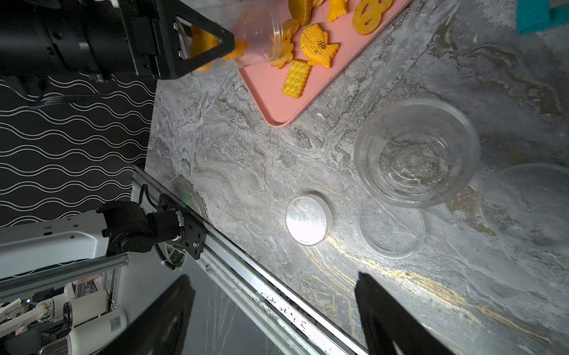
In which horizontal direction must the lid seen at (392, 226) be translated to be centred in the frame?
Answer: Left.
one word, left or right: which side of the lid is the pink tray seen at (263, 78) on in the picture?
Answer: Left.
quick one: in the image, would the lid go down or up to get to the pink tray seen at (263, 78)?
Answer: Up.
